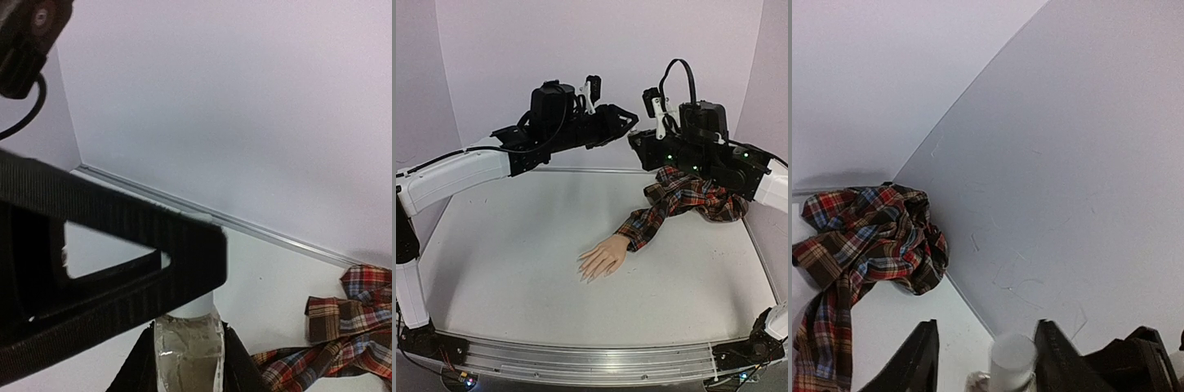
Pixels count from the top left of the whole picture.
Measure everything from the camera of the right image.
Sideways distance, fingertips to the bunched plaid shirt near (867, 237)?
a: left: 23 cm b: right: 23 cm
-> a
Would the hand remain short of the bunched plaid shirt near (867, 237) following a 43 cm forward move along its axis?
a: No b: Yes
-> a
